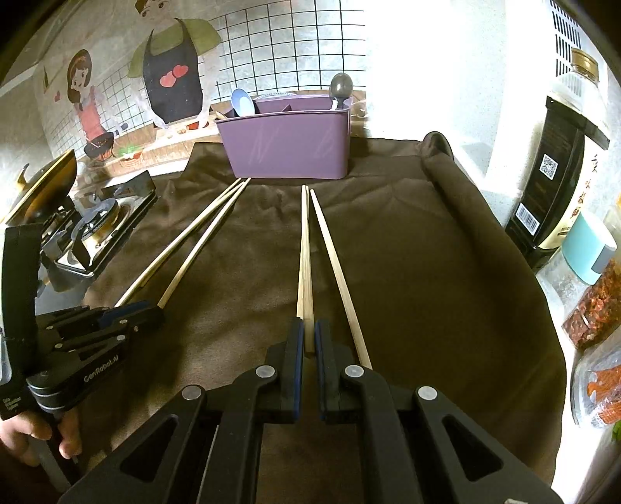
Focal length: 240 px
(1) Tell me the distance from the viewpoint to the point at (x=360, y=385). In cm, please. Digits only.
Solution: 7
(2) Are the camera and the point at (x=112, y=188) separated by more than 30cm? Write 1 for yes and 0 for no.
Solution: 1
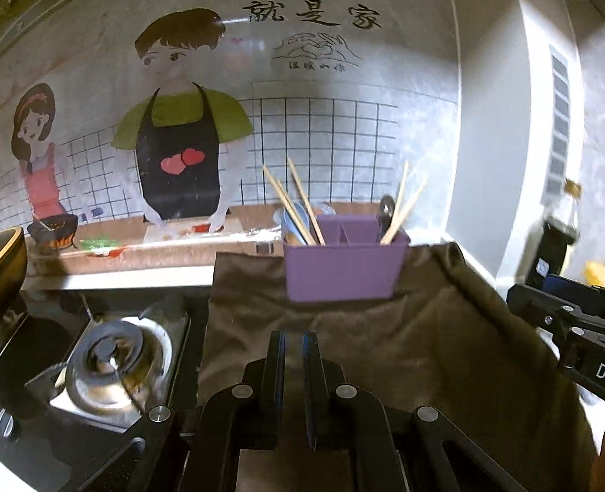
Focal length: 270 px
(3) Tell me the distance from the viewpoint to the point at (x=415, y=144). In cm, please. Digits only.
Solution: 46
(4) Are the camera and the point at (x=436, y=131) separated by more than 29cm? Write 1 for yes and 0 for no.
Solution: 1
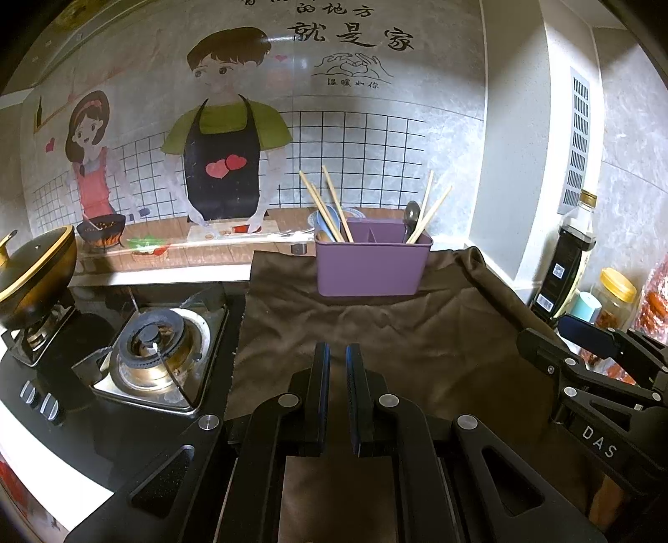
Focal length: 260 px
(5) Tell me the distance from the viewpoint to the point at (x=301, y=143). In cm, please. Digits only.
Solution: 43
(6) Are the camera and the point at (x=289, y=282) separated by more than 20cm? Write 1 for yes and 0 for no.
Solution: 1
